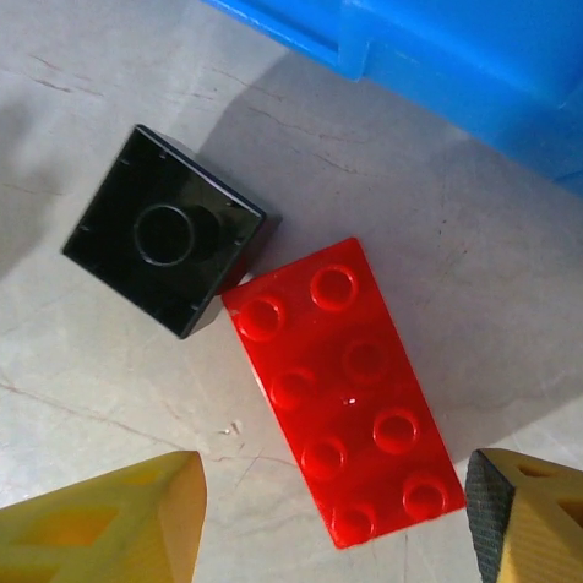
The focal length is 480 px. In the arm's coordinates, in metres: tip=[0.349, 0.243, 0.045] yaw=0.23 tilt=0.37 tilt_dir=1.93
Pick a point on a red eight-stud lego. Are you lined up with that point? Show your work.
Red eight-stud lego: at (353, 410)
Going straight down, the gripper lands at: (338, 458)
Error right in the picture ≈ 0.003 m
Error up in the picture ≈ 0.010 m
Picture right, in the arm's axes = (cos(yaw), sin(yaw)) = (cos(0.23), sin(0.23)) = (0.974, 0.228)
Picture up, in the arm's axes = (-sin(yaw), cos(yaw)) = (-0.228, 0.974)
Move = error right × picture right + error up × picture up = 0.003 × (0.974, 0.228) + 0.010 × (-0.228, 0.974) = (0.001, 0.010) m
Target = tip + move = (0.349, 0.243) + (0.001, 0.010) = (0.350, 0.253) m
Distance to move = √(0.001² + 0.010²) = 0.010 m
Lined up (within 0.02 m)? 0.010 < 0.02, so yes
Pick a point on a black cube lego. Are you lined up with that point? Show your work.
Black cube lego: at (169, 245)
Going straight down, the gripper lands at: (338, 458)
Error right in the picture ≈ -0.035 m
Error up in the picture ≈ 0.045 m
Picture right, in the arm's axes = (cos(yaw), sin(yaw)) = (cos(0.23), sin(0.23)) = (0.974, 0.228)
Picture up, in the arm's axes = (-sin(yaw), cos(yaw)) = (-0.228, 0.974)
Move = error right × picture right + error up × picture up = -0.035 × (0.974, 0.228) + 0.045 × (-0.228, 0.974) = (-0.044, 0.036) m
Target = tip + move = (0.349, 0.243) + (-0.044, 0.036) = (0.305, 0.279) m
Distance to move = √((-0.044)² + 0.036²) = 0.057 m
Lined up (within 0.02 m)? 0.057 ≥ 0.02, so no
